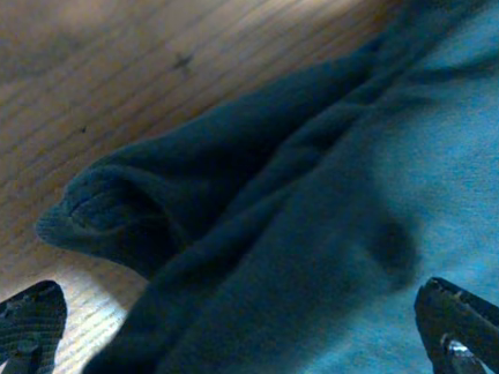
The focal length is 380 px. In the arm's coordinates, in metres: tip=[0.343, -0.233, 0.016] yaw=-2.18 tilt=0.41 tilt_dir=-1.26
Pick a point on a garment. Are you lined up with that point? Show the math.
Garment: at (402, 170)
Where the gripper would land: (237, 299)
Error right in the image: about 0.035 m
Error up in the image: about 0.034 m
Image right, in the arm's axes = (cos(yaw), sin(yaw)) = (cos(-2.18), sin(-2.18)) = (-0.572, -0.820)
Image up, in the arm's axes = (-sin(yaw), cos(yaw)) = (0.820, -0.572)
Move = error right * image right + error up * image up = 0.035 * (-0.572, -0.820) + 0.034 * (0.820, -0.572) = (0.008, -0.048) m
New position = tip + move = (0.343, -0.233) + (0.008, -0.048) = (0.351, -0.281) m
Distance to move = sqrt(0.008^2 + (-0.048)^2) = 0.049 m
Lined up (within 0.02 m)? 0.049 >= 0.02, so no
